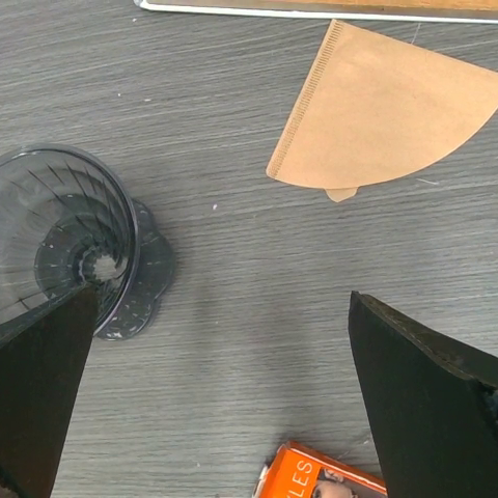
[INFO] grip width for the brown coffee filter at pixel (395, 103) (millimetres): 101
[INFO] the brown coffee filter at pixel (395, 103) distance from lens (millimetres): 278
